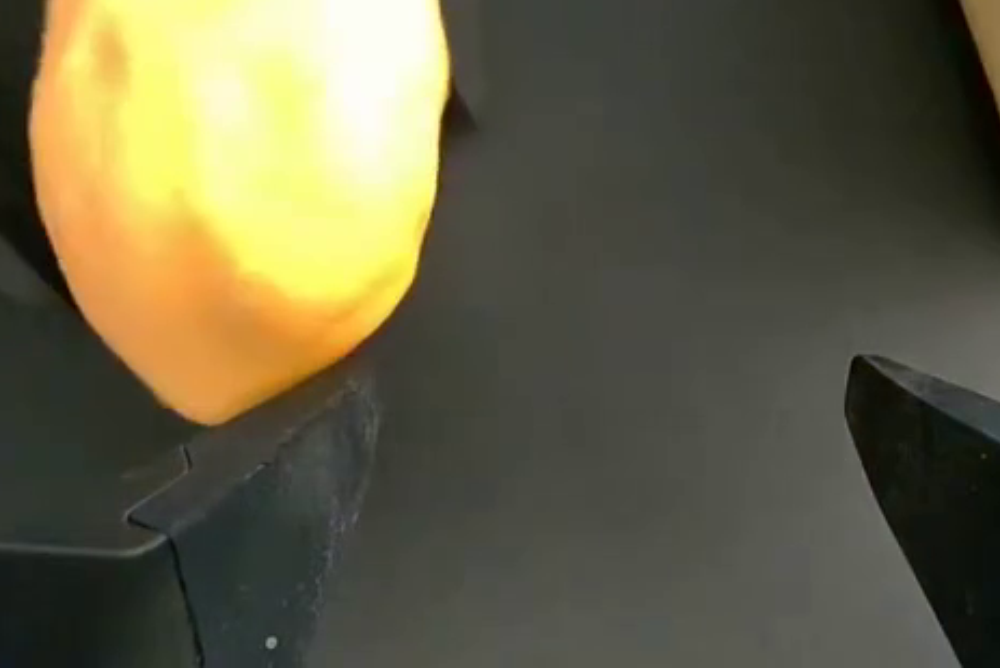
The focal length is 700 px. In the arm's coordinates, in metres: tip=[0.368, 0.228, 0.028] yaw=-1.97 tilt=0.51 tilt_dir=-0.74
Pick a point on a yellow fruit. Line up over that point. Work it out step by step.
Yellow fruit: at (238, 96)
Going straight down, the gripper lands at: (579, 390)
Error right in the picture ~ -0.057 m
Error up in the picture ~ 0.039 m
Picture right, in the arm's axes = (cos(yaw), sin(yaw)) = (cos(-1.97), sin(-1.97)) = (-0.389, -0.921)
Picture up, in the arm's axes = (-sin(yaw), cos(yaw)) = (0.921, -0.389)
Move = error right * picture right + error up * picture up = -0.057 * (-0.389, -0.921) + 0.039 * (0.921, -0.389) = (0.058, 0.037) m
Target = tip + move = (0.368, 0.228) + (0.058, 0.037) = (0.426, 0.265) m
Distance to move = sqrt(0.058**2 + 0.037**2) = 0.069 m
Lined up already (within 0.02 m)? 0.069 >= 0.02, so no
